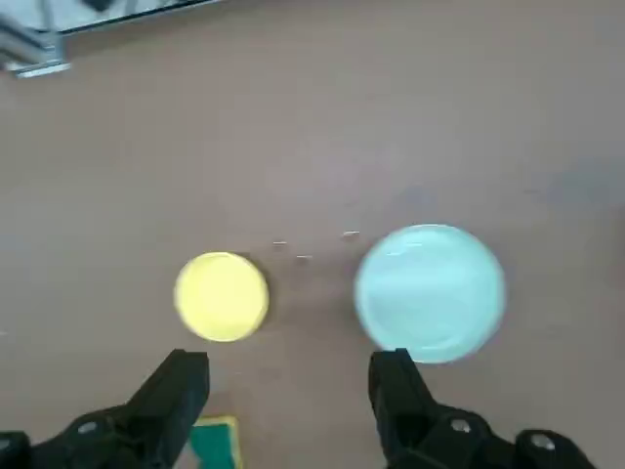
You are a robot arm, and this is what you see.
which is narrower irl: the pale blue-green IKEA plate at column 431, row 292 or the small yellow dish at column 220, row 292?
small yellow dish

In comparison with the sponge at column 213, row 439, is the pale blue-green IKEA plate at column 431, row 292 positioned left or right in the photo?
right

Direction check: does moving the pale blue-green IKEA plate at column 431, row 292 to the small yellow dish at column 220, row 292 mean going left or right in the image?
left

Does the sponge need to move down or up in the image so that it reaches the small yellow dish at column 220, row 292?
up

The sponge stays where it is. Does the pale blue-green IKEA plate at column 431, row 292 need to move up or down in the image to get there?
down

